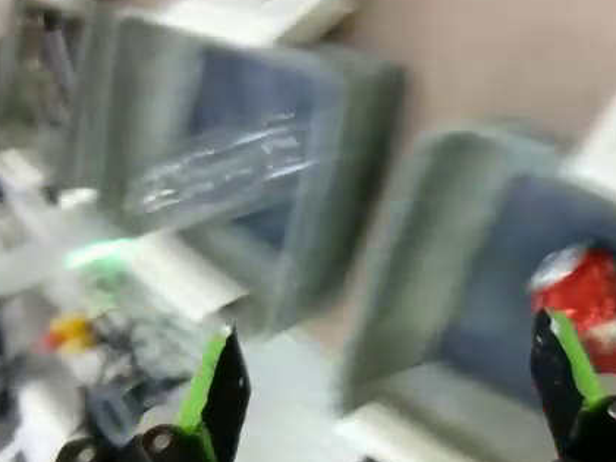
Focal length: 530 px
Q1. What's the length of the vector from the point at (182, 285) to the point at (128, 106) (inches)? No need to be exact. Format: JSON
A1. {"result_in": 8}

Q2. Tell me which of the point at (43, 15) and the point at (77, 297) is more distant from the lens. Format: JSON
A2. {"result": "point at (77, 297)"}

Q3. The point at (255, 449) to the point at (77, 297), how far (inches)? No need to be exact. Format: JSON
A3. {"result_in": 15}

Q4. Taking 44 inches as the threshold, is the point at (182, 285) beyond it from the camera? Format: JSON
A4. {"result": false}

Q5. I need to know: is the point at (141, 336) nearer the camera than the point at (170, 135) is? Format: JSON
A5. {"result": false}

